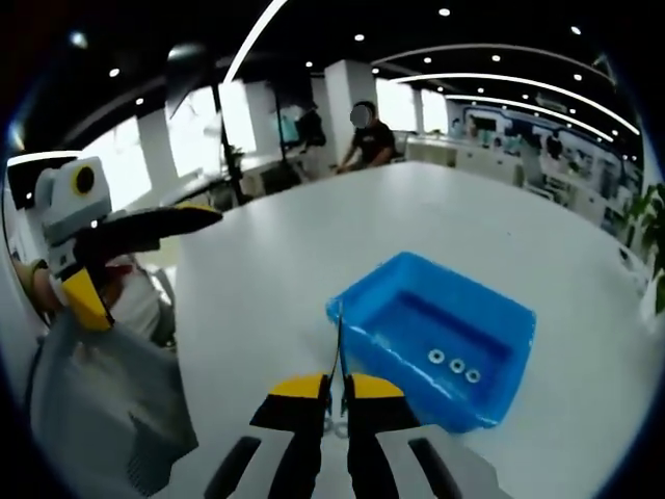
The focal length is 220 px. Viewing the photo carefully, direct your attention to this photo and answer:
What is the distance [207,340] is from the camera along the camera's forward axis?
0.756 ft

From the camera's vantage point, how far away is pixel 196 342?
0.748 ft

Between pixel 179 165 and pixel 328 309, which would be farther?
pixel 179 165

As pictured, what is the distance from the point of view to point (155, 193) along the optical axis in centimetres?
276.9

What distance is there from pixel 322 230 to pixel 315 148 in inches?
74.97

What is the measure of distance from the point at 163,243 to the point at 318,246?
136.57 inches

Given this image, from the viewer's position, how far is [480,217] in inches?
16.94

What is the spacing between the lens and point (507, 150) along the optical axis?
3319 millimetres

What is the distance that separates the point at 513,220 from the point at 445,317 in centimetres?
41.2

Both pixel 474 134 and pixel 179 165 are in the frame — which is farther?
pixel 474 134

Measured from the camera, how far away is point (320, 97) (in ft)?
11.078

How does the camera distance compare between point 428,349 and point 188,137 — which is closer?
point 428,349

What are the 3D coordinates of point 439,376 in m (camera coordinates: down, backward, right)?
(0.102, -0.167, 0.095)

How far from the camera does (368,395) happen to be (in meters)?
0.079

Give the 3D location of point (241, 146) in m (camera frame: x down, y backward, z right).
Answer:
(-2.164, -3.285, -1.692)

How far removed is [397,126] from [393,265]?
17.267ft

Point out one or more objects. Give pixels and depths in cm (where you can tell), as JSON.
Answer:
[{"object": "container", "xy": [488, 395], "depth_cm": 13.5}, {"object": "tweezers", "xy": [340, 359]}]

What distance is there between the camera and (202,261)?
401 mm
